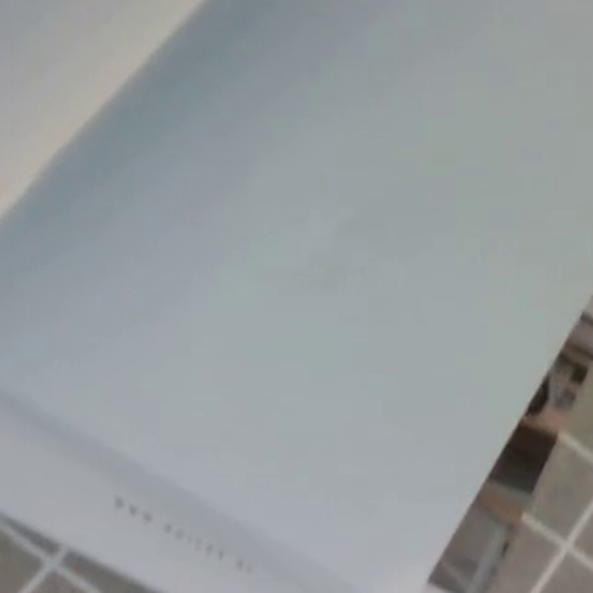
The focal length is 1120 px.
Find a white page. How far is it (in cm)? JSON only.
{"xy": [298, 279], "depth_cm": 41.8}
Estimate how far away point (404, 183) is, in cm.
44.2
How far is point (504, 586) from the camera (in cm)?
41.9
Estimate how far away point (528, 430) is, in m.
0.44
